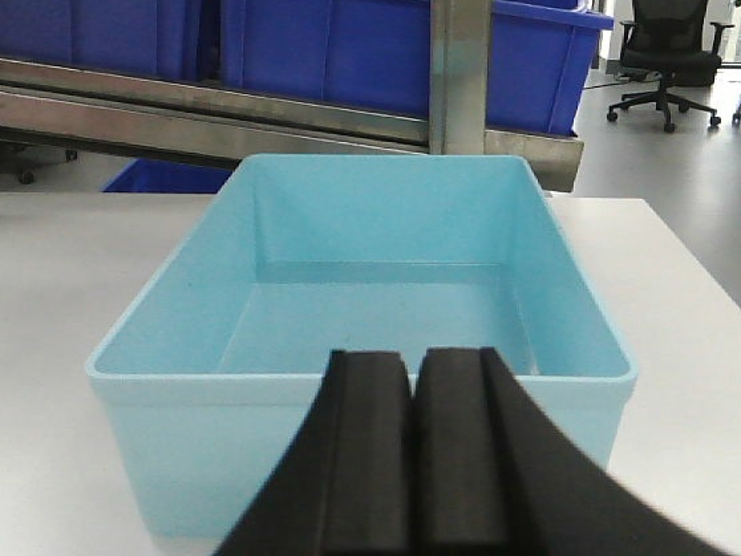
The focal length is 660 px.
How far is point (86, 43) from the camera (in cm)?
74.3
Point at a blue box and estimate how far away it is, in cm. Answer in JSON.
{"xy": [379, 271], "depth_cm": 56.2}
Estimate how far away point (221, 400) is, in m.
0.284
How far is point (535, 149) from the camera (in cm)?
75.2
